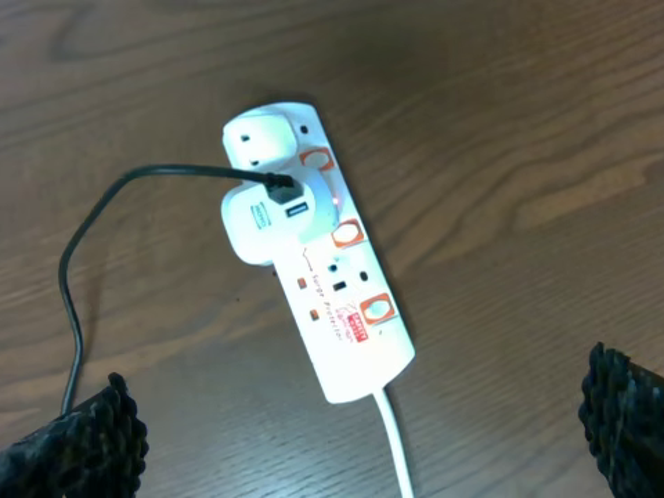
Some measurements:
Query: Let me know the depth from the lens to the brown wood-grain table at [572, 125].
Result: That's 0.328 meters.
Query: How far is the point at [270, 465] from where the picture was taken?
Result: 0.313 meters.
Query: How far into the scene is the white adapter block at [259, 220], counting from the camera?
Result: I'd say 0.273 meters.
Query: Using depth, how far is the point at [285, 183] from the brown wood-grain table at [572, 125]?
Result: Somewhere around 0.228 meters.
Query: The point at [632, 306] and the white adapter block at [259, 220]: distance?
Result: It comes to 0.266 meters.
